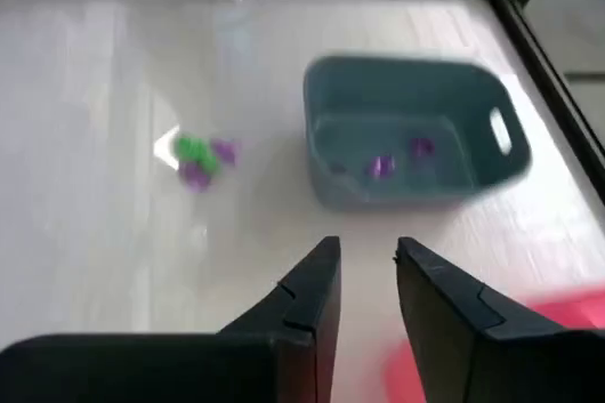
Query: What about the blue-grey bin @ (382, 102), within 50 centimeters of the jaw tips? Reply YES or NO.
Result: YES
